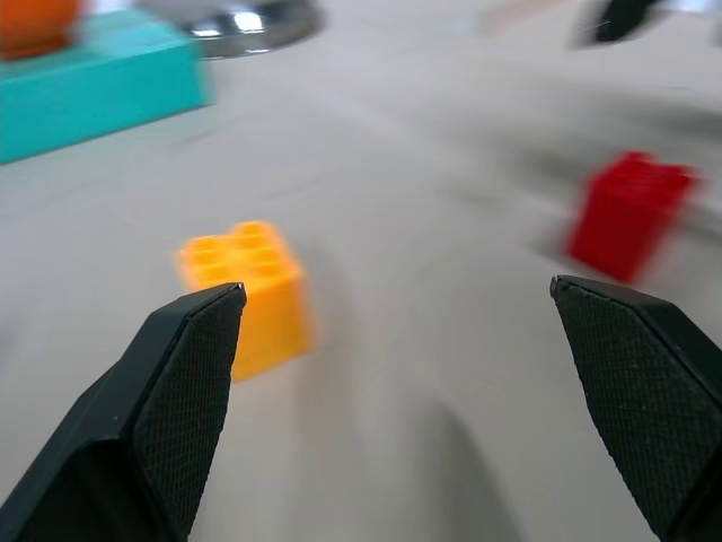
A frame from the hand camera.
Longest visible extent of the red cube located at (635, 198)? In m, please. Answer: approx. 0.046 m
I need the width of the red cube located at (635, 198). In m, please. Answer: approx. 0.029 m
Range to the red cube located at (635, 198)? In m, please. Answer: approx. 0.157 m
